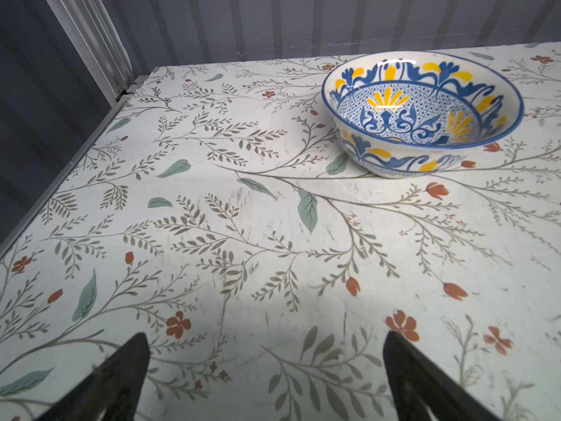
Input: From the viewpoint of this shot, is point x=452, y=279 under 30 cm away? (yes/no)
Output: yes
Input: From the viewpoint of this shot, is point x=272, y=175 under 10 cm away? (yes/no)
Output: no
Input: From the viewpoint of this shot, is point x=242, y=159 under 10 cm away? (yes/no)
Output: no
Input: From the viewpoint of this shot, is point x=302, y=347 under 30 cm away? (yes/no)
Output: yes
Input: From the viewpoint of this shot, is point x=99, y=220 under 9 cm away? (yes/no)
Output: no
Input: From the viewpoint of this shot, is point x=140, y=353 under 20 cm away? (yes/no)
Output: yes
